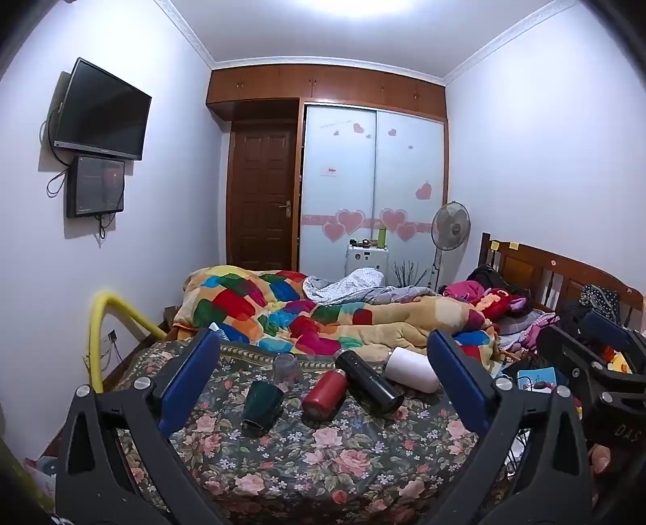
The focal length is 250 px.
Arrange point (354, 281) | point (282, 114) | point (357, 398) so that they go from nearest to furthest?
1. point (357, 398)
2. point (354, 281)
3. point (282, 114)

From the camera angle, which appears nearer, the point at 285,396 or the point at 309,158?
the point at 285,396

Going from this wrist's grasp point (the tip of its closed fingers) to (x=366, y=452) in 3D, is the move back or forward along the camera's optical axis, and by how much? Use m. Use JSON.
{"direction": "forward", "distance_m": 0.213}

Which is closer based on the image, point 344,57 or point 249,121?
point 344,57

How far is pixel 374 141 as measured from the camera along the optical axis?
7.185ft

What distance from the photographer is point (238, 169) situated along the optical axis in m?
2.76

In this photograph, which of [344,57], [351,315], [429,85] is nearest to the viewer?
[351,315]

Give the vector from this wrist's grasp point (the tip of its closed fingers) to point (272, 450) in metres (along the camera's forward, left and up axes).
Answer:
(0.214, 0.091, -0.306)

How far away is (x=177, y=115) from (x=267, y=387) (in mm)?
2103

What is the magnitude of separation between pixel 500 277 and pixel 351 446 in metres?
1.45

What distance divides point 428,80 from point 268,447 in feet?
10.04

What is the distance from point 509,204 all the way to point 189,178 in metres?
2.65

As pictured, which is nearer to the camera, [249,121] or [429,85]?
[429,85]

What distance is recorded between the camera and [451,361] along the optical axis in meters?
0.09

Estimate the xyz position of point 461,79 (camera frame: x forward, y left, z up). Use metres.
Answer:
(1.661, -1.352, 1.775)

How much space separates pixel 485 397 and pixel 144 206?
1855mm

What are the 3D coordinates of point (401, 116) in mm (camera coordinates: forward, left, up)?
(2124, -792, 1458)

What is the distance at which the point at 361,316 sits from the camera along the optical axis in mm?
1010

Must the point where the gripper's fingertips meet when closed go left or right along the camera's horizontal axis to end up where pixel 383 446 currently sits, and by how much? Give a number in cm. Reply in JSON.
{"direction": "right", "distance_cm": 11.1}

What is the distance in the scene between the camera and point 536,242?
42.83 inches

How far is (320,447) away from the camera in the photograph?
35.6cm

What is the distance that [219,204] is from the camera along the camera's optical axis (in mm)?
2826

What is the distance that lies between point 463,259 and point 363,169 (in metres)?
1.27

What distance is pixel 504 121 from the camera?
4.102 ft

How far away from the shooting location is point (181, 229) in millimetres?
1933

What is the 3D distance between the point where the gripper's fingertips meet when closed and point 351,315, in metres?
0.92

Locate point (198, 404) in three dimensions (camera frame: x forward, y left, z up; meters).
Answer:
(0.440, 0.283, -0.327)
